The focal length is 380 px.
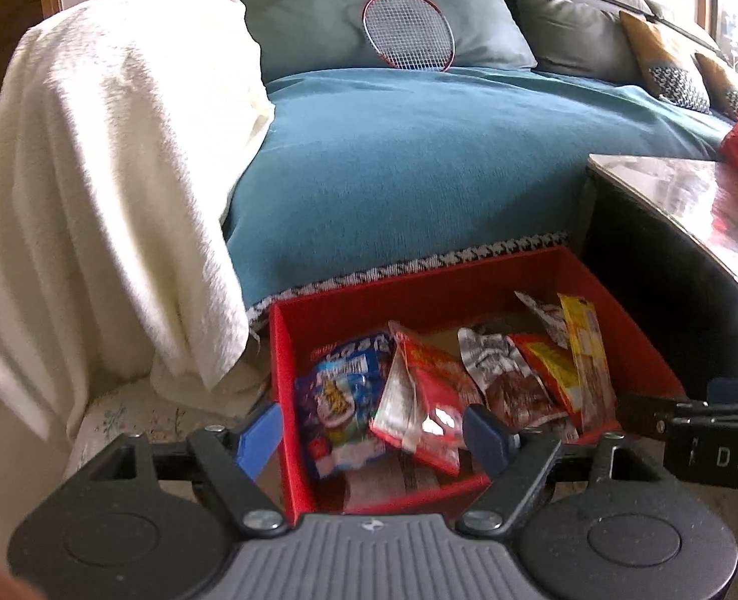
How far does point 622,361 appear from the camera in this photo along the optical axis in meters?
0.26

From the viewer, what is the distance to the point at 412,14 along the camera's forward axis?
0.64 m

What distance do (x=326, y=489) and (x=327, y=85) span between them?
58.0cm

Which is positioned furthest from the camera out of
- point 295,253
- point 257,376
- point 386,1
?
point 386,1

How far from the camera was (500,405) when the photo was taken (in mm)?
249

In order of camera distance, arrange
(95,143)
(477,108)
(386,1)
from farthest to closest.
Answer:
(386,1)
(477,108)
(95,143)

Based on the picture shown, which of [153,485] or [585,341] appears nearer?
[153,485]

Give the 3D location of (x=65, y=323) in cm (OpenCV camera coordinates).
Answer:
(-27.1, 1.6, 25.2)

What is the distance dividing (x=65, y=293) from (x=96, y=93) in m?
0.17

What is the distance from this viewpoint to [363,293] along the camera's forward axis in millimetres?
310

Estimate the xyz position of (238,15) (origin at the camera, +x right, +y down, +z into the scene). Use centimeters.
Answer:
(-19.8, -43.7, 42.1)

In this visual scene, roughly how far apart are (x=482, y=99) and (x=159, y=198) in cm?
43.0

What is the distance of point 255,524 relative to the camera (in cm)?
5.5

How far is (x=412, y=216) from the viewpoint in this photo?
0.29 meters

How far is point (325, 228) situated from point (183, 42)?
0.642 feet

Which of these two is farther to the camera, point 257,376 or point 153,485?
point 257,376

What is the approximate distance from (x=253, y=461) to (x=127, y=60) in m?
0.24

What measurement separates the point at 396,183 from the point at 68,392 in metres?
0.39

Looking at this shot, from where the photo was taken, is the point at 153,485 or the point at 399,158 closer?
the point at 153,485

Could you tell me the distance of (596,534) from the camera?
0.05 m

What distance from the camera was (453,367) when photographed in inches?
11.09

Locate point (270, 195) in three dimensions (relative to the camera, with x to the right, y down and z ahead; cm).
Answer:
(-7.9, -8.4, 28.4)

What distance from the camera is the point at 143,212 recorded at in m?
0.22
